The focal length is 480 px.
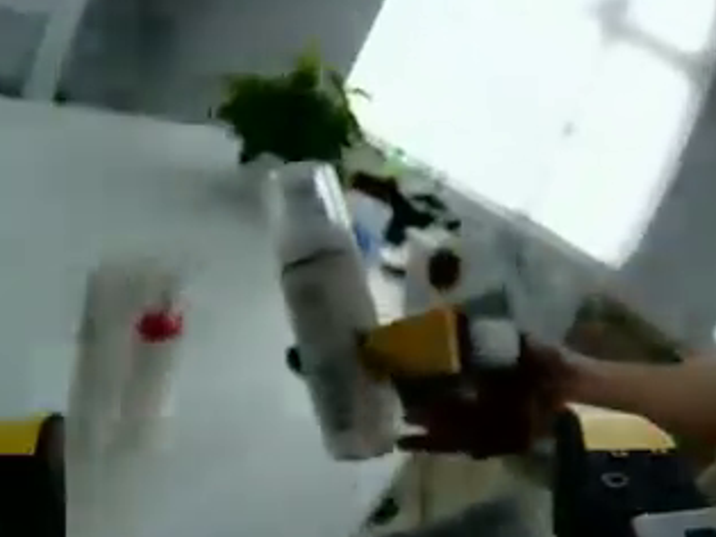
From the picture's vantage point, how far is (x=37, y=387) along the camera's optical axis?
0.35 m

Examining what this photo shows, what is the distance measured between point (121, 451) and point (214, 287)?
13.80 inches

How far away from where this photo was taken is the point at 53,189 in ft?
2.18

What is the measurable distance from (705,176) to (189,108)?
116.42 inches

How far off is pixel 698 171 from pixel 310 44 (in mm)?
2173

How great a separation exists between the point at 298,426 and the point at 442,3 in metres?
2.34

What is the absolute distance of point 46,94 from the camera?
240.2 centimetres

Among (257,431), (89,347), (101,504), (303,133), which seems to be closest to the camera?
(89,347)

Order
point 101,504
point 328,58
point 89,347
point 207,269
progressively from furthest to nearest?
1. point 328,58
2. point 207,269
3. point 101,504
4. point 89,347

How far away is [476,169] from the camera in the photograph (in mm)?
2321

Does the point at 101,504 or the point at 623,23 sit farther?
the point at 623,23

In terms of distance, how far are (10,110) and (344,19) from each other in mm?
1956

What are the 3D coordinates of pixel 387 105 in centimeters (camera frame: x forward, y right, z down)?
(239.9, 16.5, -83.1)

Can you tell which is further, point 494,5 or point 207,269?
point 494,5

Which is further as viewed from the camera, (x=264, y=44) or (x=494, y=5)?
(x=264, y=44)

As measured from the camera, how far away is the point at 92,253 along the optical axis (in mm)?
579

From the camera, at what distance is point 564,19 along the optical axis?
201.8 centimetres

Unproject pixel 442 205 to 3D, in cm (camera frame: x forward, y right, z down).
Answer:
(169.9, 30.2, -21.7)

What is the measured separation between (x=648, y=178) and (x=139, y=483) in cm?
239.4

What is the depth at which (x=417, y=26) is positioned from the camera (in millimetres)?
2268

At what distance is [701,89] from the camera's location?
6.002 feet

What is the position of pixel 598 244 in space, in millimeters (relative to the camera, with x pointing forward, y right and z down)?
(2175, 1192, -86)

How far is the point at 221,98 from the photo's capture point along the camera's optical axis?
105.27 inches
